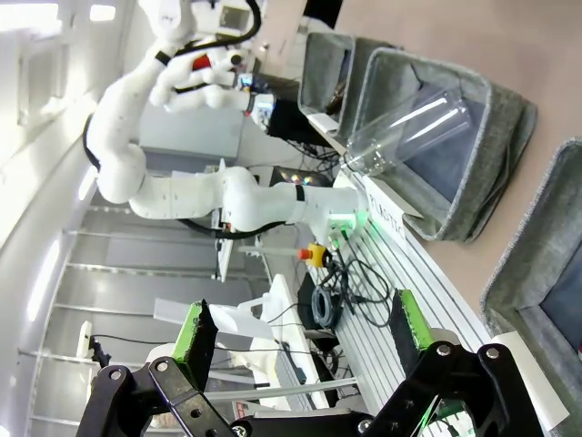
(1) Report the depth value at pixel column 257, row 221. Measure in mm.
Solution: 899 mm or so.
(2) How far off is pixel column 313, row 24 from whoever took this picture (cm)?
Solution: Its depth is about 219.2 cm.
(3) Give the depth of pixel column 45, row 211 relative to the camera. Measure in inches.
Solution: Close to 103.7 in.
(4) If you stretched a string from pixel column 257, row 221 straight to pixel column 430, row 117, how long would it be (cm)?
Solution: It's about 56.5 cm.
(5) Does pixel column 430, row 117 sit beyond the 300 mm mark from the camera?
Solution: Yes.
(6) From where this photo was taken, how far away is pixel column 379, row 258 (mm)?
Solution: Depth: 864 mm.
